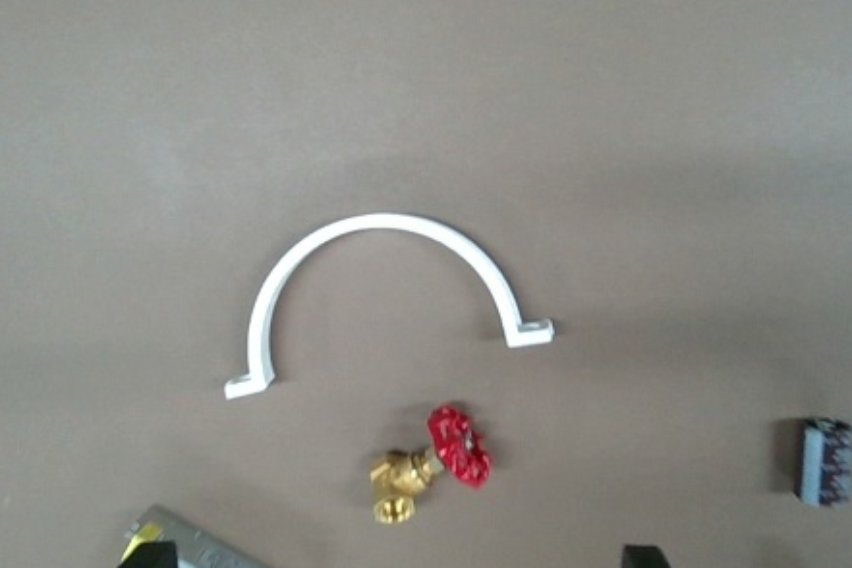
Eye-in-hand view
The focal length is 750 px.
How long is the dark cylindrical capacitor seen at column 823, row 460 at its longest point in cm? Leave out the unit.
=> 5.1
